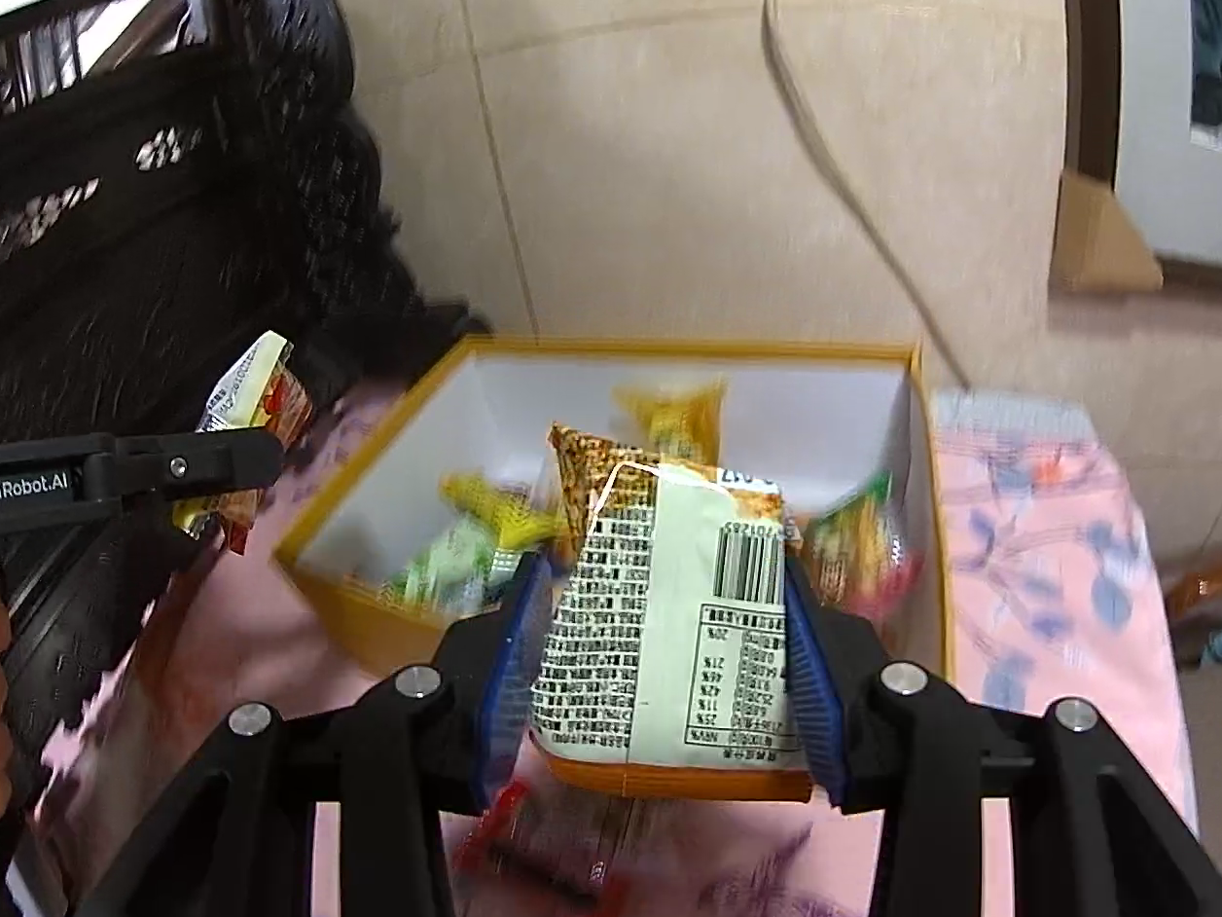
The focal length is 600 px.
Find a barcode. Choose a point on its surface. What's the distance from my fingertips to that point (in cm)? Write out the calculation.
Where the fingertips would meet: pixel (669, 580), depth ≈ 12.9 cm
Barcode: pixel (748, 570), depth ≈ 10.6 cm
Ahead = object depth - fingertip depth = 10.6 - 12.9 = -2.3 cm
Right of the fingertips ≈ 1.4 cm
Down from the fingertips ≈ -0.8 cm
Straight-line distance = √(ahead² + right² + down²) = √((-2.3)² + 1.4² + (-0.8)²) = 2.8 cm
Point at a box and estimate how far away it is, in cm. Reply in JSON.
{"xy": [813, 417], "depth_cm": 38.5}
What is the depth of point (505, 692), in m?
0.080
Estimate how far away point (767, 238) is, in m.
0.467
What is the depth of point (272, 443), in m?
0.154
